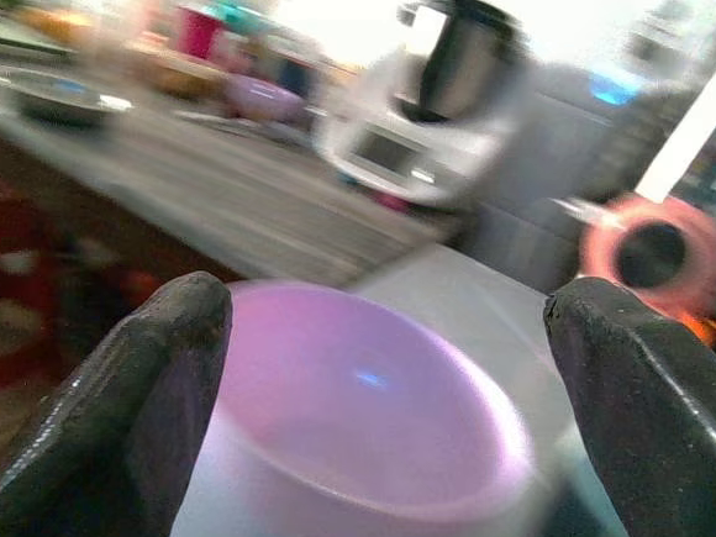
[request] Which is closer to where the photo was taken from, the spot at (594, 163) or the spot at (672, 235)?
[reply] spot at (672, 235)
[request] distance camera the spot at (225, 326)
Report lengths in metres. Just the number.
[reply] 0.093
[request] I'm checking: the spot at (359, 268) further than 0.4 m from the camera?
[reply] Yes
[request] what is distance between the spot at (148, 82) and the spot at (672, 235)
Report lengths in metres. Just the number.
[reply] 0.889
[request] Estimate depth: the spot at (148, 82). Report lengths in metres. Just the number.
[reply] 0.931
